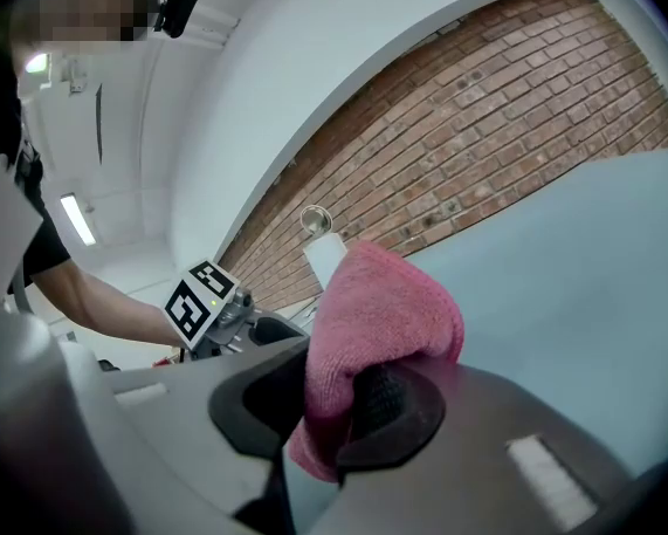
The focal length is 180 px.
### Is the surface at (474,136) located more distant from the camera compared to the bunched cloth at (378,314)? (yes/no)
Yes

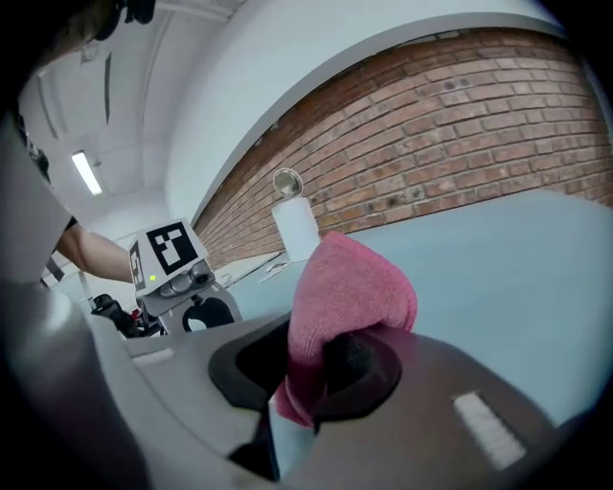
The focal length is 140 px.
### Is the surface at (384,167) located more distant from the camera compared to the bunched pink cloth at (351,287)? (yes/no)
Yes

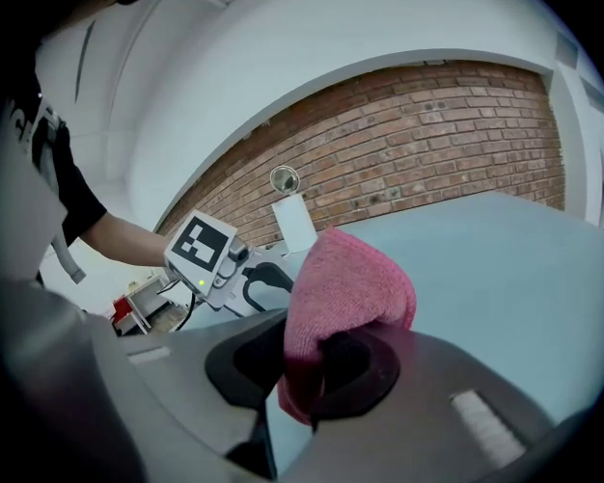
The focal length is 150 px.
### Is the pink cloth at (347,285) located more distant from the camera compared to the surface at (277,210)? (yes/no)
No

